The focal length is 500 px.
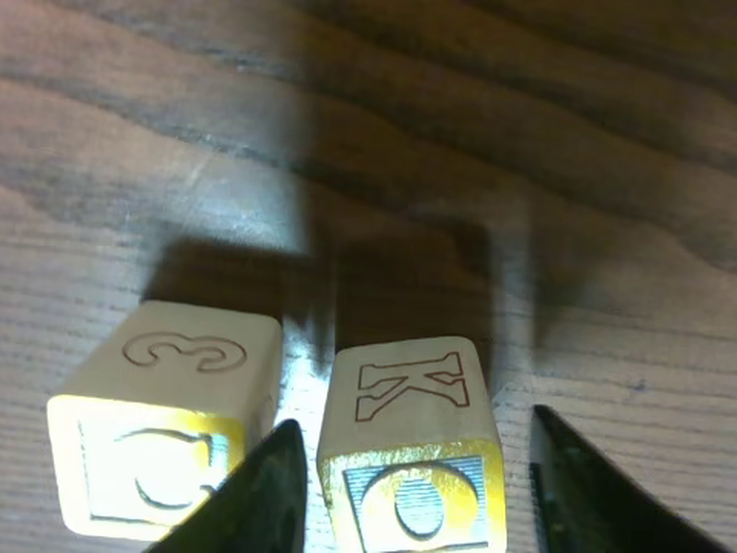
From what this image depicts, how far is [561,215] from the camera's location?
0.092 meters

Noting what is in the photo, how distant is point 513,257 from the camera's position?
9.6 cm

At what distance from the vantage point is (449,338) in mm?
103

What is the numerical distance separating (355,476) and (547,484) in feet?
0.104

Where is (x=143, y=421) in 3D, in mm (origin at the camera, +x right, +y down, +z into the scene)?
(-34, 22, 77)

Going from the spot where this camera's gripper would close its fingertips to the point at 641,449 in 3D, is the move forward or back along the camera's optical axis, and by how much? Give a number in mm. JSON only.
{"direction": "forward", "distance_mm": 20}

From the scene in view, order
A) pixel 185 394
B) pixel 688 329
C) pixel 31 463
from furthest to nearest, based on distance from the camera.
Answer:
pixel 31 463 → pixel 688 329 → pixel 185 394

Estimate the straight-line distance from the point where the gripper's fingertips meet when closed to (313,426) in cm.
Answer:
2.8

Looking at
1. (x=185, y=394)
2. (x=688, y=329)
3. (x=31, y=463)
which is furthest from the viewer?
(x=31, y=463)

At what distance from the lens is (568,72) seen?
0.082 metres

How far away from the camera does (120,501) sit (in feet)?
0.275

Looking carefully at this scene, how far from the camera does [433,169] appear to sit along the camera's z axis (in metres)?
0.090

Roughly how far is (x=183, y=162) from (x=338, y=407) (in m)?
0.052

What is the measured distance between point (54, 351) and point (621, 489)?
110 millimetres

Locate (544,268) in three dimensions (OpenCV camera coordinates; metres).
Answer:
(0.035, -0.002, 0.097)

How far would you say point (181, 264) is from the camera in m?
0.100

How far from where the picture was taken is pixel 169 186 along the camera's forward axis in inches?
3.69

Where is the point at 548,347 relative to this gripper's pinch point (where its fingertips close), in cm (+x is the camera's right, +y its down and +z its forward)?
(3.2, -1.9, 1.0)

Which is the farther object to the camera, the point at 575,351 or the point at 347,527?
the point at 575,351

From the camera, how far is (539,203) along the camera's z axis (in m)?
0.092

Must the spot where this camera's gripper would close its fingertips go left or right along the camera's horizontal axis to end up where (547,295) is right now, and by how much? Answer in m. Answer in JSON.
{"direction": "right", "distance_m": 0.030}

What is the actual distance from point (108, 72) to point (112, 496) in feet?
0.230

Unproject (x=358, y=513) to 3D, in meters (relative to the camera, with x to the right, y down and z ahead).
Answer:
(-0.001, 0.039, 0.082)

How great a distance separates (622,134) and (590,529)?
6.5cm

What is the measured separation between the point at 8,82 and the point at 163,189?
0.029 meters

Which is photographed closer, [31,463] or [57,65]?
[57,65]
